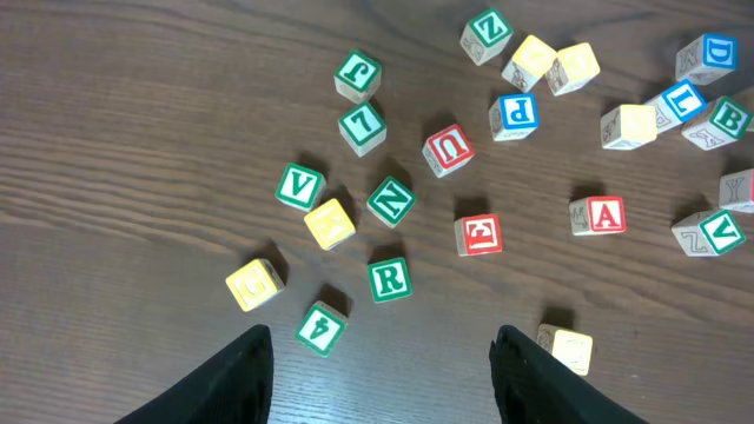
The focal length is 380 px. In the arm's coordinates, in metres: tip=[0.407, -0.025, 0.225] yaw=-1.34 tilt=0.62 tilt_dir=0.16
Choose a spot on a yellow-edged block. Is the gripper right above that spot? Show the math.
Yellow-edged block: at (328, 222)
Going straight down, the gripper lands at: (365, 296)
Gap right in the picture: about -0.030 m
Gap up in the picture: about 0.059 m
Picture right, in the arm's axes = (cos(yaw), sin(yaw)) = (cos(-1.34), sin(-1.34)) = (0.229, -0.973)
Picture up, in the arm's axes = (-sin(yaw), cos(yaw)) = (0.973, 0.229)
Move = gap right * picture right + gap up * picture up = -0.030 * (0.229, -0.973) + 0.059 * (0.973, 0.229) = (0.051, 0.043) m
Target = tip + move = (0.407, -0.025) + (0.051, 0.043) = (0.458, 0.018) m
Length of the move = sqrt(0.051^2 + 0.043^2) = 0.067 m
Lined up (within 0.02 m)? 0.067 >= 0.02, so no
